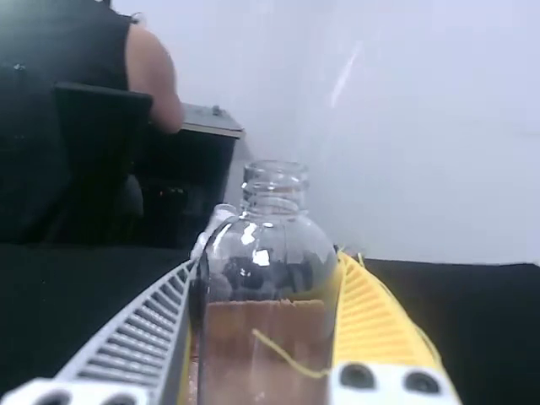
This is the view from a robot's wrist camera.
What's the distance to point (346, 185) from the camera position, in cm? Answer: Around 114.9 cm.
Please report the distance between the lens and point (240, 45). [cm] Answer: Around 150.9 cm.
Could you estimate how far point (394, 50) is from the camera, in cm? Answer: Around 100.3 cm.
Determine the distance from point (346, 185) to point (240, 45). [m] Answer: Around 0.746 m.
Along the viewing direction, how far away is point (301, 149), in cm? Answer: Around 138.6 cm.
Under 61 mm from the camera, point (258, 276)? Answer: No.
